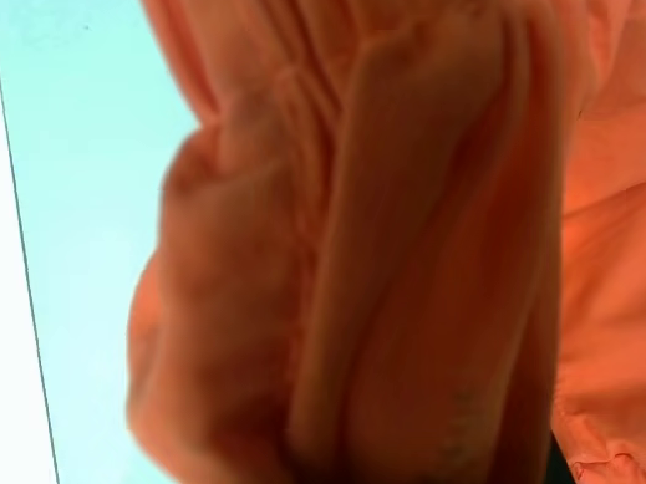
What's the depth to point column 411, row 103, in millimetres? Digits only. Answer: 70
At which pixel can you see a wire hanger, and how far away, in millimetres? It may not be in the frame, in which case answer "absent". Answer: absent
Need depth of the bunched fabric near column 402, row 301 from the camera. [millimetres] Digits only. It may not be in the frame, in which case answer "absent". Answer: 70
